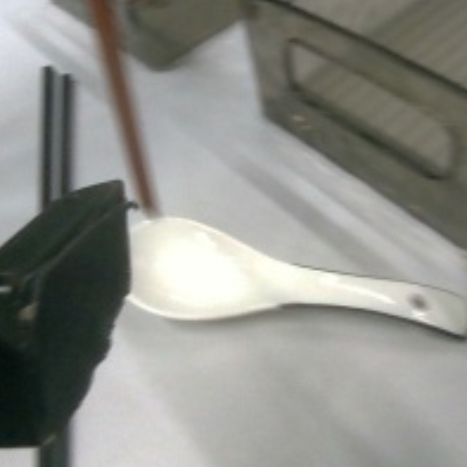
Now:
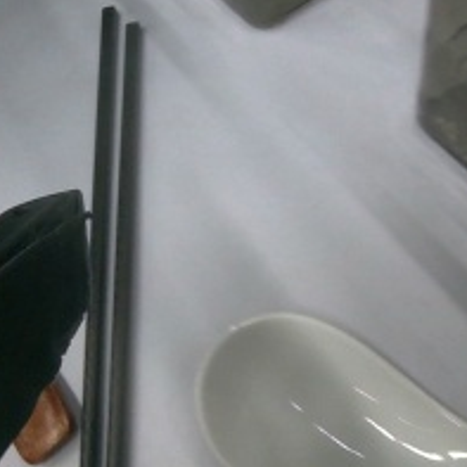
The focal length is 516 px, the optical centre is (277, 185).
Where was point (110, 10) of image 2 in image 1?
[48, 68]
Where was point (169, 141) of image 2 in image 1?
[95, 144]
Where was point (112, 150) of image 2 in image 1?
[54, 154]
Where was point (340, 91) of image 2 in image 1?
[212, 102]
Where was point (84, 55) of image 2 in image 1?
[30, 99]
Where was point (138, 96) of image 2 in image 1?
[71, 119]
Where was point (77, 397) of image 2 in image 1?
hidden
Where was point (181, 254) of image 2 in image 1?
hidden
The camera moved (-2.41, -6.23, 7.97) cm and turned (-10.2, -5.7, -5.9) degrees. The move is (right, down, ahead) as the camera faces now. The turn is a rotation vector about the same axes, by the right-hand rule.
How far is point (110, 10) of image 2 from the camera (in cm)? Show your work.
Match in image 1: (48, 68)
Lens distortion: small
Corrected for the turn = (48, 68) rotated by (10.2, 5.7, 5.9) degrees = (113, -49)
Disparity in y = -49 - 10 = -59 px
Pixels from centre = -49 - 185 = -234 px
Depth = (focal length * move down - pixels from centre * move ahead) / disparity = (516 * (-6.23) - (-234) * 7.97) / (-59) = (-3214.68 - (-1864.98)) / (-59) = -1349.7 / (-59) = 22.9 cm
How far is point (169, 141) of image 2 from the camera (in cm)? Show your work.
Match in image 1: (95, 144)
Lens distortion: small
Corrected for the turn = (95, 144) rotated by (10.2, 5.7, 5.9) degrees = (156, 36)
Disparity in y = 36 - 141 = -105 px
Pixels from centre = 36 - 185 = -149 px
Depth = (focal length * move down - pixels from centre * move ahead) / disparity = (516 * (-6.23) - (-149) * 7.97) / (-105) = (-3214.68 - (-1187.53)) / (-105) = -2027.15 / (-105) = 19.3 cm
